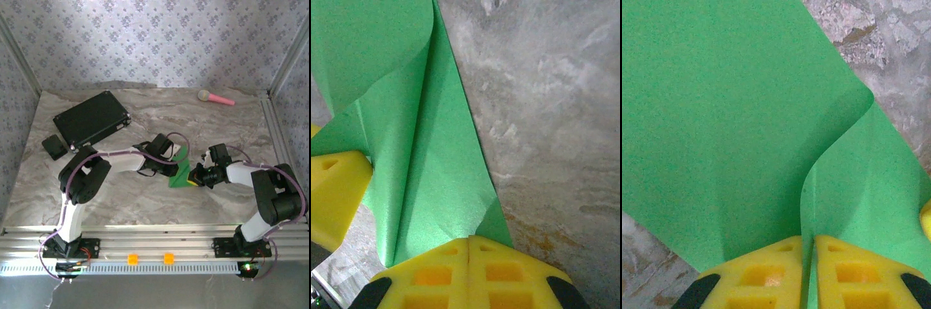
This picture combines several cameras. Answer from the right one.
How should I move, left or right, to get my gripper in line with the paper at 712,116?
left
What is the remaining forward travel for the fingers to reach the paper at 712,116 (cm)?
1.3
